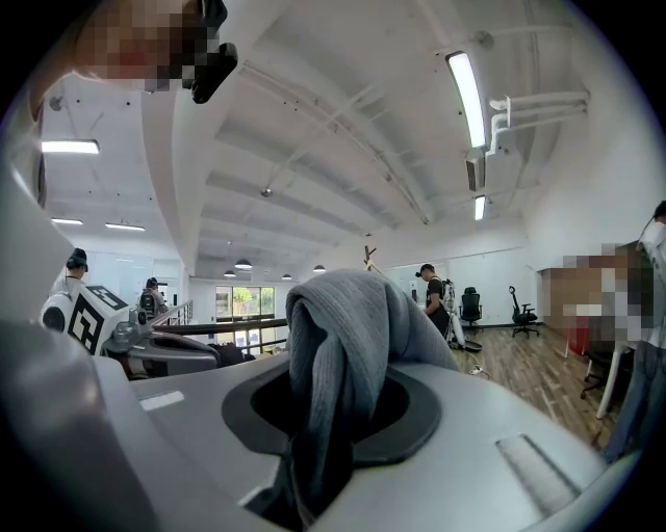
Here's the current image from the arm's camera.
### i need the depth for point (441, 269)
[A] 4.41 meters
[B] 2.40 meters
A

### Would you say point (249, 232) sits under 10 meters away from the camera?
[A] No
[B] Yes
B

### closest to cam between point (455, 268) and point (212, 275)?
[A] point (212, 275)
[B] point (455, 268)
B

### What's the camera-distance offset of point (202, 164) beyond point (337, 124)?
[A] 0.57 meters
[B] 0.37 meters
A

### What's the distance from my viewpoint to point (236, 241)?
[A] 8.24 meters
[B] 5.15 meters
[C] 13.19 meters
B

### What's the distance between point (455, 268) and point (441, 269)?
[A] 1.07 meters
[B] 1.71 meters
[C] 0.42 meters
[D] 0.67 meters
C

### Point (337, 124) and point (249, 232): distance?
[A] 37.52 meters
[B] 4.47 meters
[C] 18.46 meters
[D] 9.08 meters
B

